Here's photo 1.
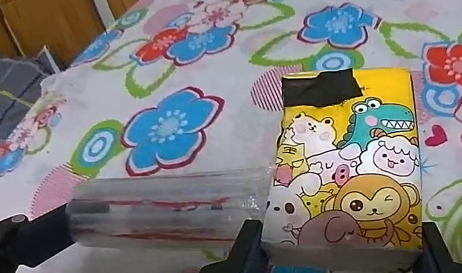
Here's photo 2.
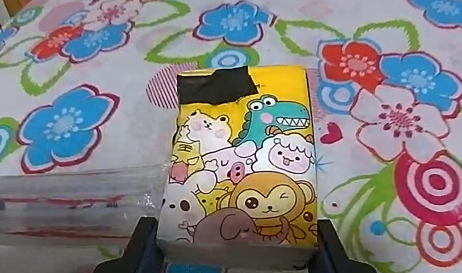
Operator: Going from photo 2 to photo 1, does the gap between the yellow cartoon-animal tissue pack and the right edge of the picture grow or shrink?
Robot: shrink
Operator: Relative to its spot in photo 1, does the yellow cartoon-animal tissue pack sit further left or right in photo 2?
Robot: left
